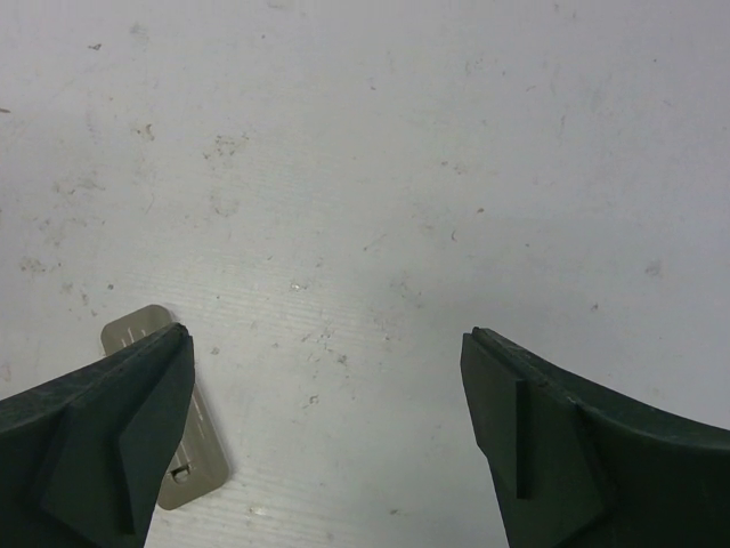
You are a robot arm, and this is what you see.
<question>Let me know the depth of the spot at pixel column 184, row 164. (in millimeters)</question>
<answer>381</answer>
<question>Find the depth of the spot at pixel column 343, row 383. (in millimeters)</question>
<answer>345</answer>
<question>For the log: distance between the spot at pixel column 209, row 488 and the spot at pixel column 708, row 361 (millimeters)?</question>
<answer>349</answer>
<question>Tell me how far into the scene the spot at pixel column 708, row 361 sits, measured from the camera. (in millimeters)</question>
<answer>354</answer>
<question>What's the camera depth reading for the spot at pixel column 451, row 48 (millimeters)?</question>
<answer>412</answer>
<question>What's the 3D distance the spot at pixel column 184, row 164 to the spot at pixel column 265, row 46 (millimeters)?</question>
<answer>123</answer>
